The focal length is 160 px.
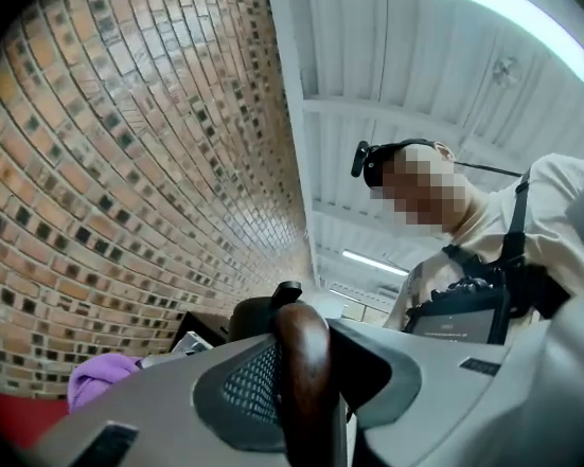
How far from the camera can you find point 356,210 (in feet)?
7.51

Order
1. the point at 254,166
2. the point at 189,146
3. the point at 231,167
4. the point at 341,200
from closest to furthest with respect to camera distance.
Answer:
the point at 189,146 → the point at 231,167 → the point at 254,166 → the point at 341,200

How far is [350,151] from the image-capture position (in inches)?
62.27

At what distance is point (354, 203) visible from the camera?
2203mm

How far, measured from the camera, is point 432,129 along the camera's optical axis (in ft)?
2.68

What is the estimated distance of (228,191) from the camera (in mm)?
833

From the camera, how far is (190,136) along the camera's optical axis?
53.1 cm

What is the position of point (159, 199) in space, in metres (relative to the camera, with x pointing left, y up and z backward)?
(0.505, 0.132, -0.512)

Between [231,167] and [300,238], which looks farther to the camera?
[300,238]

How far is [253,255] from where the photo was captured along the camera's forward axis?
4.187 ft

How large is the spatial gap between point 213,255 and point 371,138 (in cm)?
168.8

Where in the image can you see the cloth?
[101, 377]

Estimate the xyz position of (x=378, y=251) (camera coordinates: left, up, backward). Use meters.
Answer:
(-1.709, -0.348, -2.870)

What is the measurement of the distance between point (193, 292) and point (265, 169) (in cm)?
89.2

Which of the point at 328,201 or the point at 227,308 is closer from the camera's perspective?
the point at 227,308

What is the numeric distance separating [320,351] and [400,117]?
1478mm

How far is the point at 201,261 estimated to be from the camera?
2.615 ft

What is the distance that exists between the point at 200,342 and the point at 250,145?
94.6 centimetres
